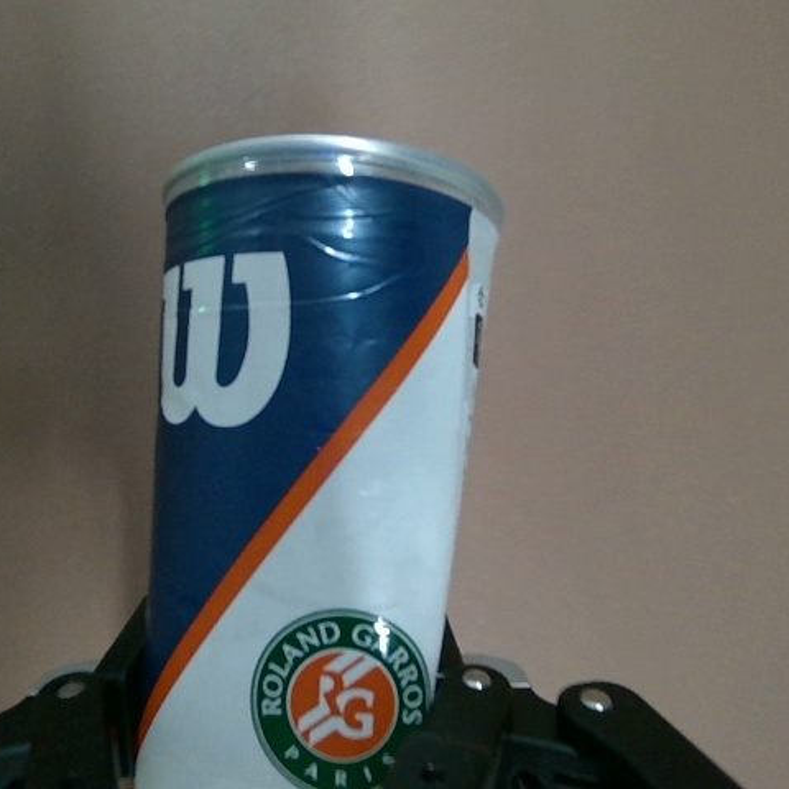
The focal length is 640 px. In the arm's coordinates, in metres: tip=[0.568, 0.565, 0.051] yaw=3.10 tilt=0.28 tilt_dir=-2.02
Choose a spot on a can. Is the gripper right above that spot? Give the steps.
Can: pixel (327, 272)
Going straight down, the gripper lands at: (292, 628)
Error right in the picture: about 0.003 m
Error up in the picture: about 0.072 m
Picture right, in the arm's axes = (cos(yaw), sin(yaw)) = (cos(3.10), sin(3.10)) = (-0.999, 0.042)
Picture up, in the arm's axes = (-sin(yaw), cos(yaw)) = (-0.042, -0.999)
Move = error right * picture right + error up * picture up = 0.003 * (-0.999, 0.042) + 0.072 * (-0.042, -0.999) = (-0.006, -0.072) m
Target = tip + move = (0.568, 0.565) + (-0.006, -0.072) = (0.562, 0.493) m
Distance to move = sqrt((-0.006)^2 + (-0.072)^2) = 0.072 m
Lined up (within 0.02 m)? 0.072 >= 0.02, so no
